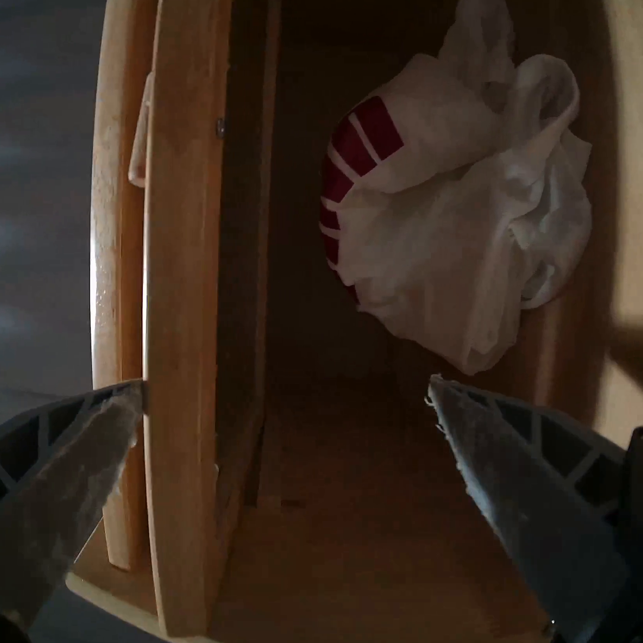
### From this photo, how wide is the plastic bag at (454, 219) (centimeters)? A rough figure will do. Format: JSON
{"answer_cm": 16}

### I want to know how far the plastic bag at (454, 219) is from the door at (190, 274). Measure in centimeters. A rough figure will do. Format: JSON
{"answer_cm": 14}

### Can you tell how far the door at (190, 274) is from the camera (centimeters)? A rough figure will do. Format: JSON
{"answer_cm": 11}

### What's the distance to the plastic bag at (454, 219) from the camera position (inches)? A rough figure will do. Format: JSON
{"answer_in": 8}

